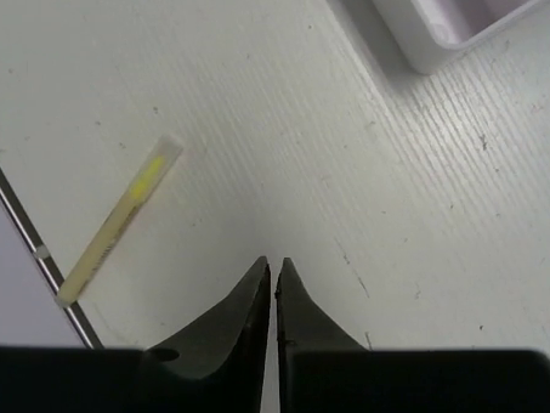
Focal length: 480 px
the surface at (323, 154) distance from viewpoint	0.256 m
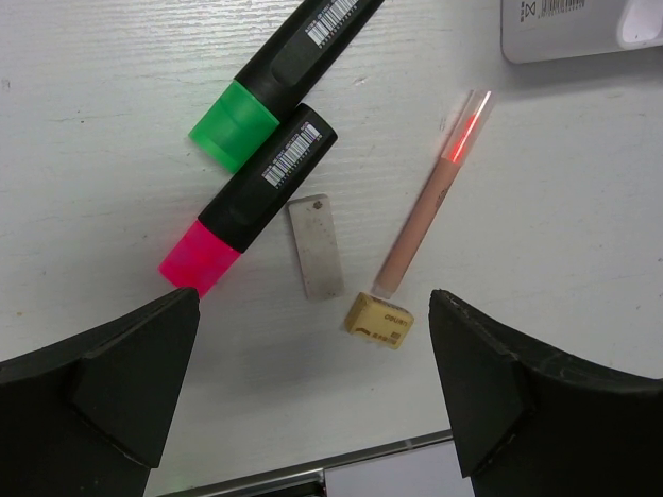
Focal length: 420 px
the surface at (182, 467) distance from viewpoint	0.247 m
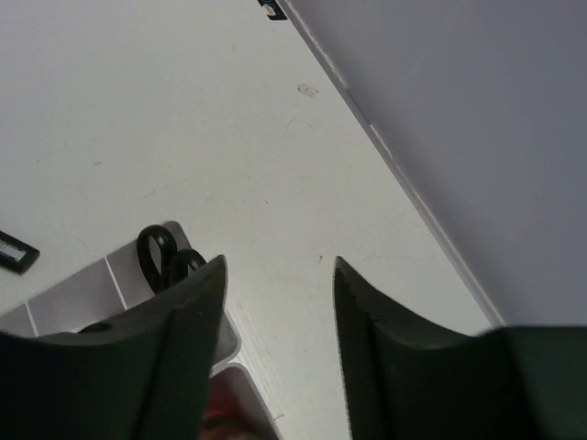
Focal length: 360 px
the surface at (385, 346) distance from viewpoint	0.064 m
